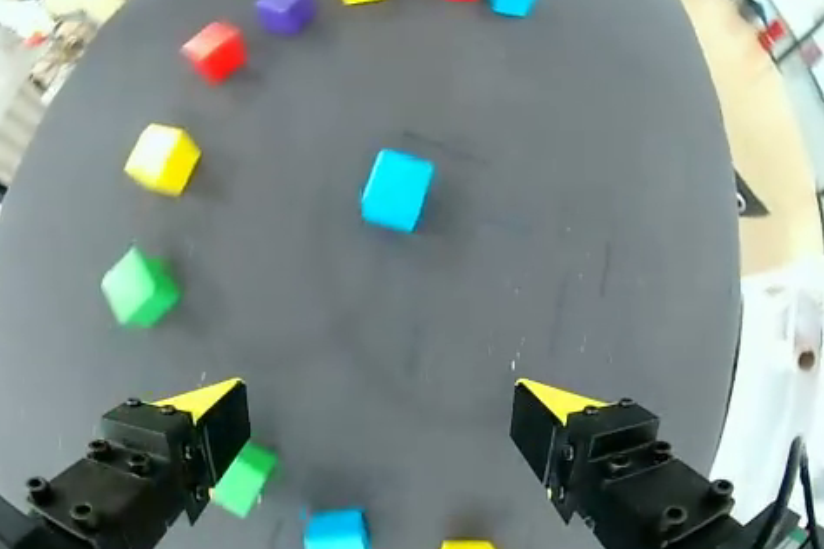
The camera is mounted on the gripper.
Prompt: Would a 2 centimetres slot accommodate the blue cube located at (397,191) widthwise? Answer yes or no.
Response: no

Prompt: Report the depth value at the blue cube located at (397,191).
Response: 18 centimetres

